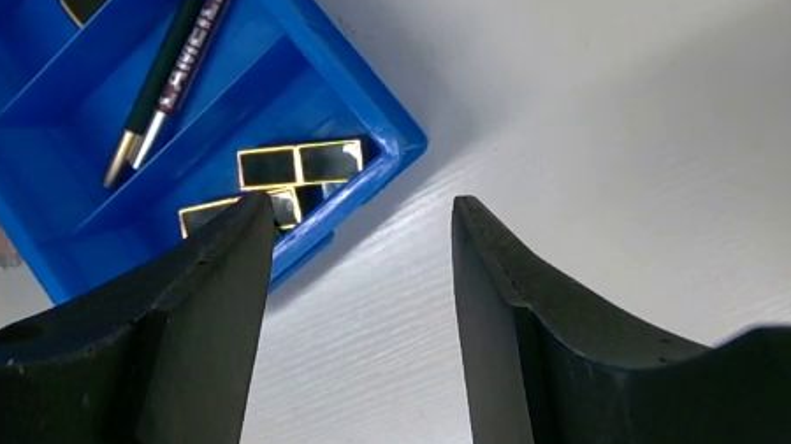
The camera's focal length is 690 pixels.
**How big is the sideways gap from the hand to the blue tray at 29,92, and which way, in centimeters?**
left: 19.7 cm

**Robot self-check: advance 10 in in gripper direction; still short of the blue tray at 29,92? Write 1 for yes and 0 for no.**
0

